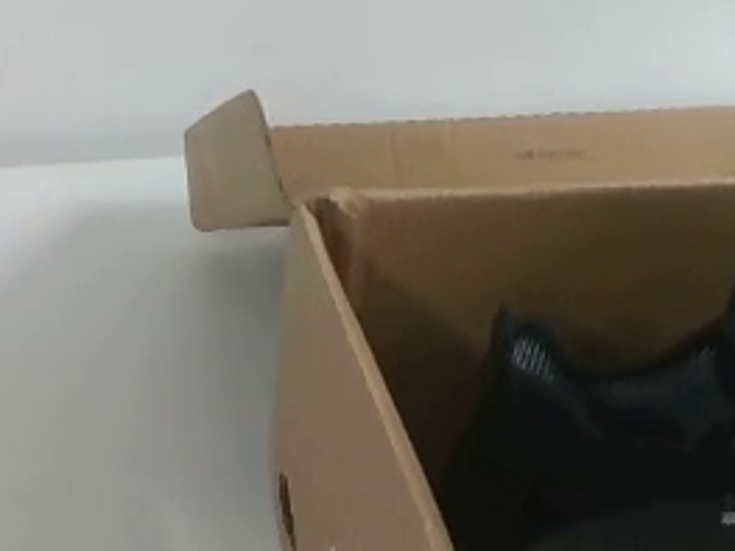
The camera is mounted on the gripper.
The distance from the camera to the surface at 526,264 is 0.55 metres.
In the comparison between the surface at 115,283 and the surface at 666,241, the closer to the camera is the surface at 666,241.
The distance from the camera to the surface at 138,205 comes out to 0.74 metres.
The distance from the camera to the surface at 535,437 is 0.50 metres.
The surface at 714,348 is at a depth of 0.53 metres.
The vector from the surface at 526,264 to the surface at 722,219 has a length of 0.07 metres.
A straight line from the surface at 666,241 to the surface at 138,205 would be 0.28 metres long.
